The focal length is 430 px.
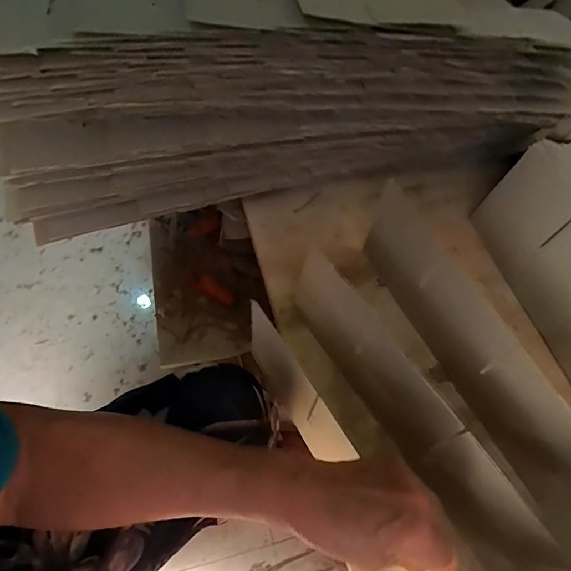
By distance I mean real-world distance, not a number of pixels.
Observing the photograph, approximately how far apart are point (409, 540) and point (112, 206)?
0.484 metres

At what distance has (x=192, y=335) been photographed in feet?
2.053

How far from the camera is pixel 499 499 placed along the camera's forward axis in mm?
331

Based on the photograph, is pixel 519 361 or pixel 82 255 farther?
pixel 82 255

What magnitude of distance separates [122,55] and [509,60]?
444 mm

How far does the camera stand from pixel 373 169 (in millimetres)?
631

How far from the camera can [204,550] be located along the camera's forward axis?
666 mm

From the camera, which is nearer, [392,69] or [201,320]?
[392,69]

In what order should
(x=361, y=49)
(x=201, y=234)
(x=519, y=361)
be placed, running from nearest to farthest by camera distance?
(x=519, y=361) < (x=361, y=49) < (x=201, y=234)

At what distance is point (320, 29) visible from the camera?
18.68 inches

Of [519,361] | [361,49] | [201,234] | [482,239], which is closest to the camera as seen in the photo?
[519,361]

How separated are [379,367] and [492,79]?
0.398 meters

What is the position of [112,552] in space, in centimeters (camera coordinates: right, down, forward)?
(-13.1, 20.4, 30.4)

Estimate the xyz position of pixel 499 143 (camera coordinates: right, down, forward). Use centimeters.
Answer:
(30.3, -19.9, 63.7)

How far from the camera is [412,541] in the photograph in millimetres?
242

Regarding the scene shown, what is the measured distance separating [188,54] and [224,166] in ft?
0.417

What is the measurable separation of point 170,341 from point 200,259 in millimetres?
132

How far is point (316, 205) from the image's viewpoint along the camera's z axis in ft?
2.101

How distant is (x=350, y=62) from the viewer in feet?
1.665

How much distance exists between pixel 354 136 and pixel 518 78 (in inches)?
8.44

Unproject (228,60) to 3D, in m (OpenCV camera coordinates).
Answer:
(-0.062, -0.239, 0.479)

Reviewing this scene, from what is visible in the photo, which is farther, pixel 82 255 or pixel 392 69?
pixel 82 255

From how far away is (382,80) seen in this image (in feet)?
1.754
